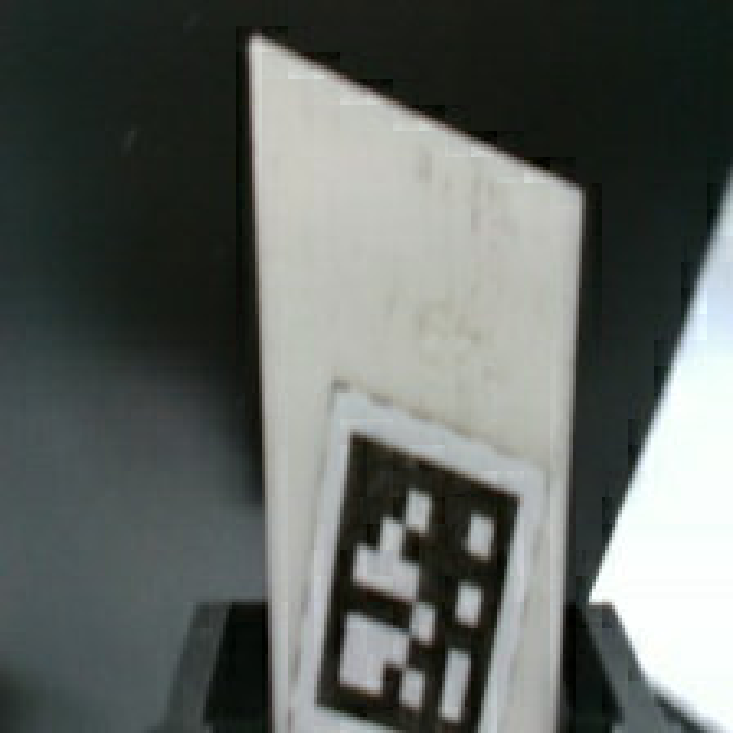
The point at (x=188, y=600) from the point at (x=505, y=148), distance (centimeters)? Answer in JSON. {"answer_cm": 8}
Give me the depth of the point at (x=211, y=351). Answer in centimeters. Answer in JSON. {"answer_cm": 9}
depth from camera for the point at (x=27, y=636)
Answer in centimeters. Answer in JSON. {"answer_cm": 10}
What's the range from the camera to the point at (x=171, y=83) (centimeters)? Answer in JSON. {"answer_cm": 8}
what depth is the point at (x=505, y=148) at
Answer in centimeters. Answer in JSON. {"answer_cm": 9}
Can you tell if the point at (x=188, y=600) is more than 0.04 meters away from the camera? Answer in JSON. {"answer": true}
